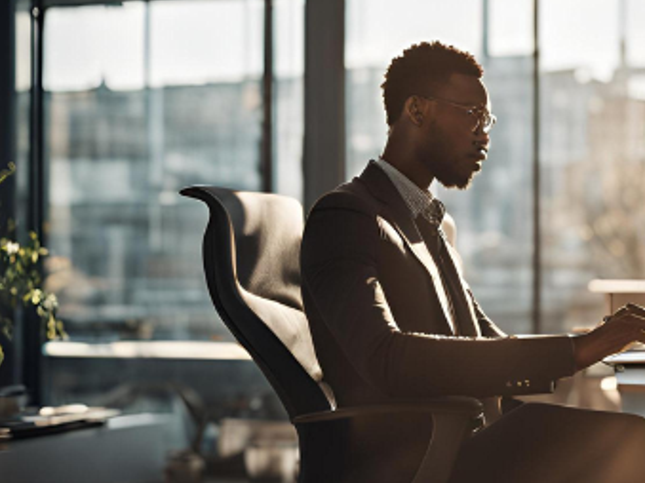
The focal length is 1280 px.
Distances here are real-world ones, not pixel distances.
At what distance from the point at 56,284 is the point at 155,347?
68cm

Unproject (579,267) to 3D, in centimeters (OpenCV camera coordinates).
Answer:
(142, 14, 698)

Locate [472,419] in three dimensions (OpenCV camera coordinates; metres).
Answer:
(0.28, 0.33, 2.35)

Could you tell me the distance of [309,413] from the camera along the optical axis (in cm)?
254

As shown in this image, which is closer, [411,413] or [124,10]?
[411,413]

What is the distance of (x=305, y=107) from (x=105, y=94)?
1.27 metres

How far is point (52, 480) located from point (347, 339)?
3564mm

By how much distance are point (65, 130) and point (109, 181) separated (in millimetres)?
382

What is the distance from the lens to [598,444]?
2.30 meters

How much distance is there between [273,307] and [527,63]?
4.60 meters

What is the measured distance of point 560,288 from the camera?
7008 millimetres

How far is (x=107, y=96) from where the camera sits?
7.90 metres

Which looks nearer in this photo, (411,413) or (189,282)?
(411,413)

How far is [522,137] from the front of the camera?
7.04m

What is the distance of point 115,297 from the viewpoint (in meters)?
7.89

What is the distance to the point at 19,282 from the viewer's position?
19.9 ft

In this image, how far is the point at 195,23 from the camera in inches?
305

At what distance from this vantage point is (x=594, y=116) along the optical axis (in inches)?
272

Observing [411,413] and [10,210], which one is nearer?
[411,413]

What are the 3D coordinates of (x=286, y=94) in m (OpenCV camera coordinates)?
(-0.18, -0.84, 7.45)

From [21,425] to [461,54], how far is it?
354 centimetres
